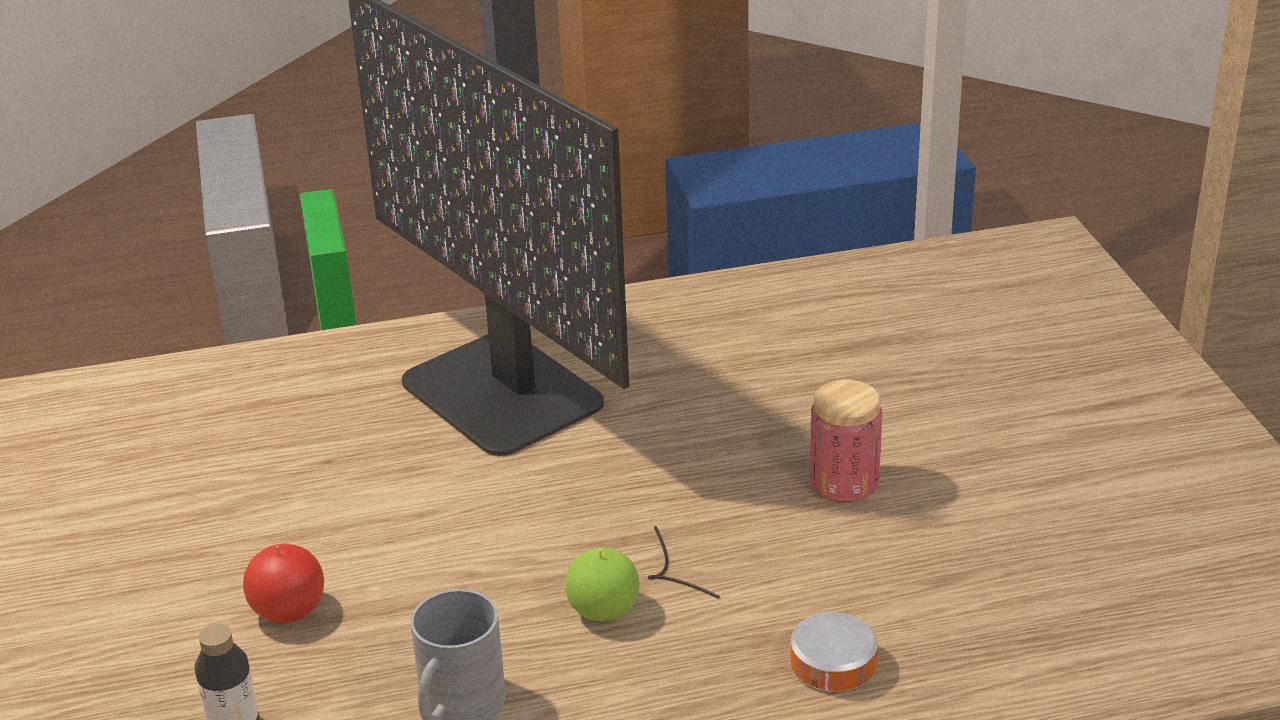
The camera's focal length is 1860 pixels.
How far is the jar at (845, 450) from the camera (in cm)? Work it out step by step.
Real span ≈ 13.4 cm
Endpoints: (843, 501), (848, 380)
Apparent span = √((848 - 843)² + (501 - 380)²) = 121 px
Distance from the camera = focal length × real span / apparent span = 1860 × 13.4 / 121 = 206.0 cm
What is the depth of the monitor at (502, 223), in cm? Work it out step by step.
Real span ≈ 46.1 cm
Endpoints: (481, 55), (531, 443)
Apparent span = √((531 - 481)² + (443 - 55)²) = 391 px
Distance from the camera = focal length × real span / apparent span = 1860 × 46.1 / 391 = 219.3 cm
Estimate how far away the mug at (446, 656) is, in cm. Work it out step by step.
Real span ≈ 8.1 cm
Endpoints: (415, 659), (501, 651)
Apparent span = √((501 - 415)² + (659 - 651)²) = 86 px
Distance from the camera = focal length × real span / apparent span = 1860 × 8.1 / 86 = 175.2 cm
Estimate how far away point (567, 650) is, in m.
1.871
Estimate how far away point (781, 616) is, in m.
1.903
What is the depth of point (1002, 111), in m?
4.584
